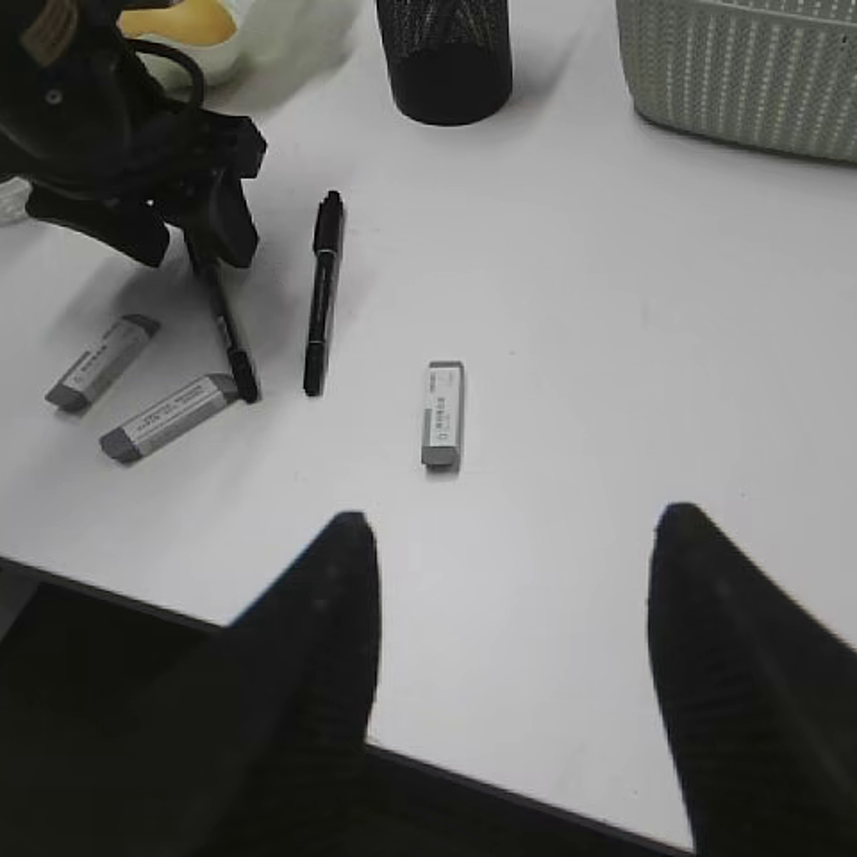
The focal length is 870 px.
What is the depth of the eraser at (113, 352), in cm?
40.7
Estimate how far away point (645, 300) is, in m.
0.431
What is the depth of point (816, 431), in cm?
38.2
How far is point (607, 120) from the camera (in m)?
0.515
